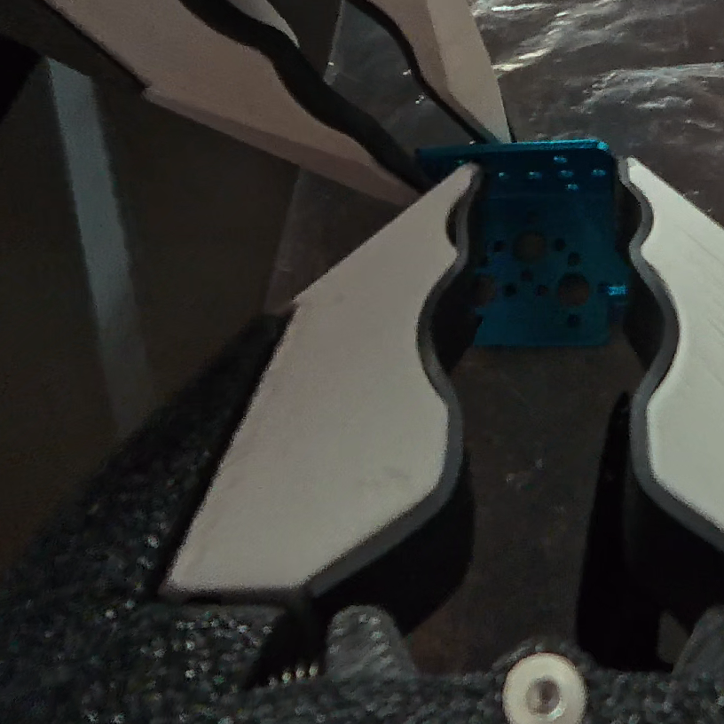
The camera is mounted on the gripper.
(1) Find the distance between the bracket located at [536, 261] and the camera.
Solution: 14.9 centimetres.
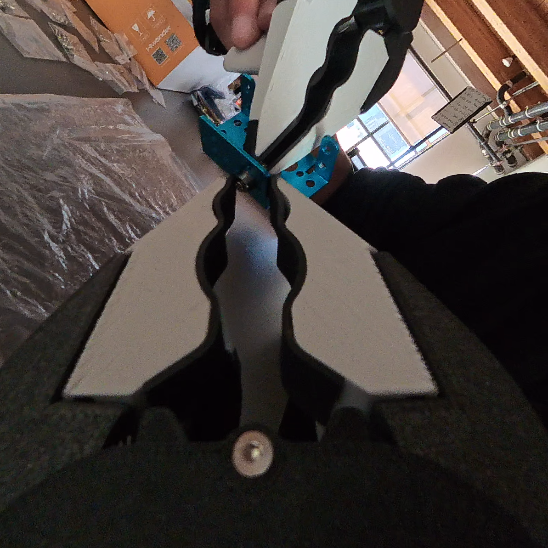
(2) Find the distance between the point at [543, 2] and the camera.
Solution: 343.2 centimetres.
